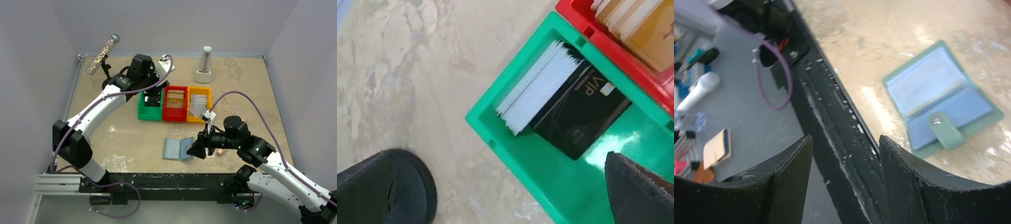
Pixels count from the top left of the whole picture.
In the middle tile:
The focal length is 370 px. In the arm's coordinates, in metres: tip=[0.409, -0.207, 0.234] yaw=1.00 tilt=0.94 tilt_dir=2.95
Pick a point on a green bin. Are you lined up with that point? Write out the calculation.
Green bin: at (522, 151)
Spot straight below the gripper: (609, 126)
Error right in the picture ≈ -0.061 m
Error up in the picture ≈ -0.020 m
Picture right, in the arm's axes = (cos(yaw), sin(yaw)) = (cos(1.00), sin(1.00)) = (0.540, 0.841)
Picture up, in the arm's axes = (-sin(yaw), cos(yaw)) = (-0.841, 0.540)
Move = error right × picture right + error up × picture up = -0.061 × (0.540, 0.841) + (-0.020) × (-0.841, 0.540) = (-0.016, -0.062) m
New position = tip + move = (0.409, -0.207) + (-0.016, -0.062) = (0.393, -0.269) m
Length of the move = √((-0.016)² + (-0.062)²) = 0.064 m
Lined up (within 0.02 m)? 0.064 ≥ 0.02, so no
